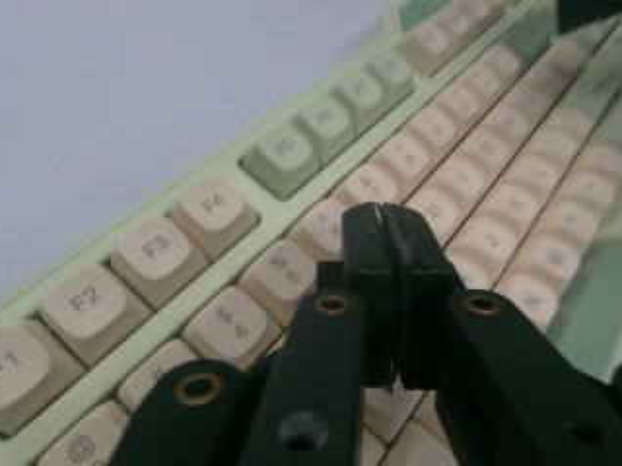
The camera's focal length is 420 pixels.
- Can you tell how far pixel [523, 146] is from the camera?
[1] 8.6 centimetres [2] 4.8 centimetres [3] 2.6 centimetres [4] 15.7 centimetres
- [4] 15.7 centimetres
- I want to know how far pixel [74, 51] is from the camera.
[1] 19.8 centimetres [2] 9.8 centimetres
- [1] 19.8 centimetres
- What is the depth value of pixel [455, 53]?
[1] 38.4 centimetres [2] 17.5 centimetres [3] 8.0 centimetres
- [2] 17.5 centimetres
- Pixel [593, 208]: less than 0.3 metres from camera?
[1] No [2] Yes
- [2] Yes
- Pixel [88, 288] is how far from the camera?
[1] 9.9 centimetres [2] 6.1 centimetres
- [1] 9.9 centimetres
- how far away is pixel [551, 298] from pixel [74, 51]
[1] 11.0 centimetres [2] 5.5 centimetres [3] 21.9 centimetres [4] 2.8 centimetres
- [3] 21.9 centimetres
